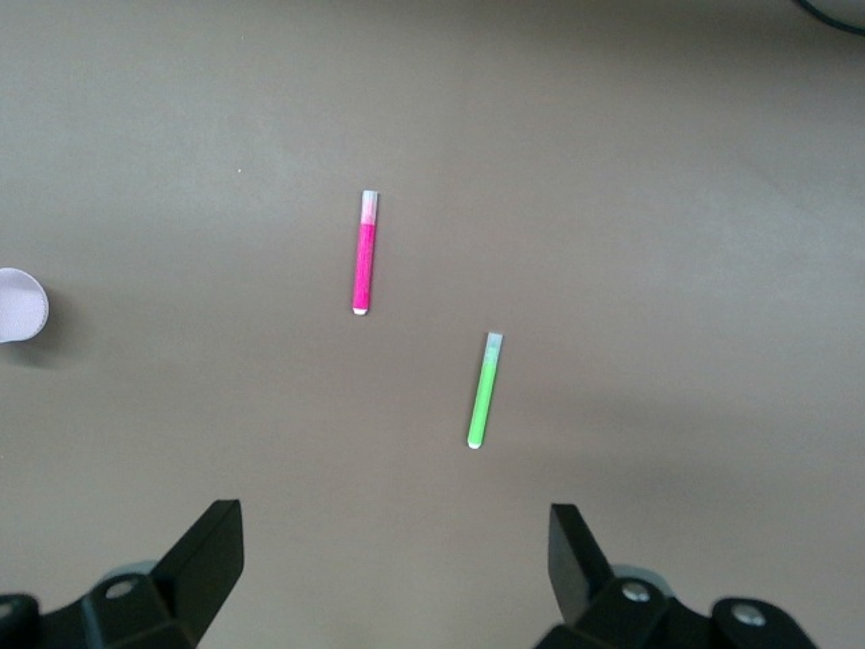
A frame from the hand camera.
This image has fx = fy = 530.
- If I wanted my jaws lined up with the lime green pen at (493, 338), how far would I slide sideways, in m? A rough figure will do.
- Roughly 0.08 m to the right for the lime green pen at (493, 338).
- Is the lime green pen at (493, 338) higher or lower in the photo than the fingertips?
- In the photo, the lime green pen at (493, 338) appears higher than the fingertips.
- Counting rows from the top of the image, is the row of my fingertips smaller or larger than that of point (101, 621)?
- The row number is smaller for the fingertips.
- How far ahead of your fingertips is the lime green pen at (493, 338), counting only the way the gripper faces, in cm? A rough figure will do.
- Around 42 cm forward.
